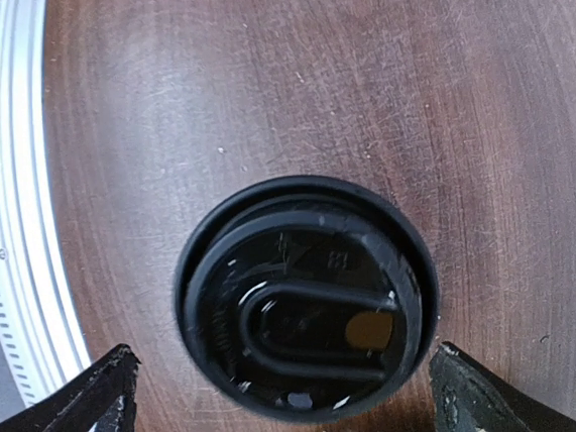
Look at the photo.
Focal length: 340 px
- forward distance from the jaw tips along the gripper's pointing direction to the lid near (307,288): 11 millimetres
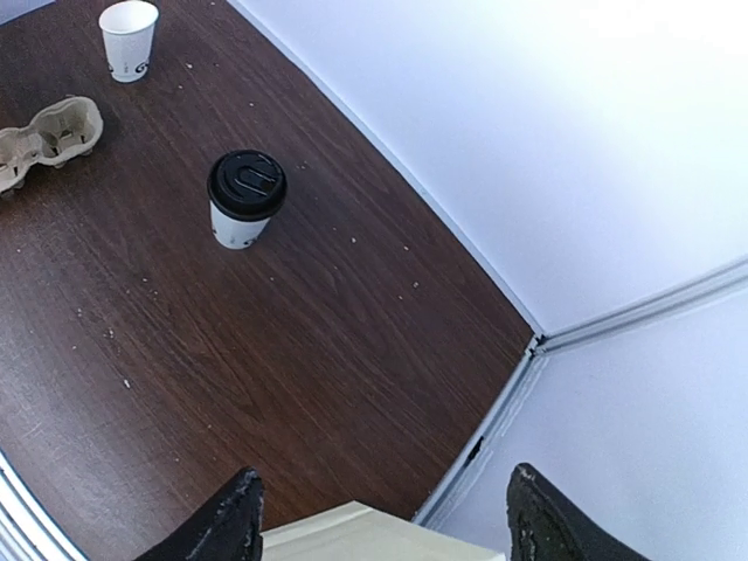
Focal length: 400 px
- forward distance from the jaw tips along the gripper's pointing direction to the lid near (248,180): 338 millimetres
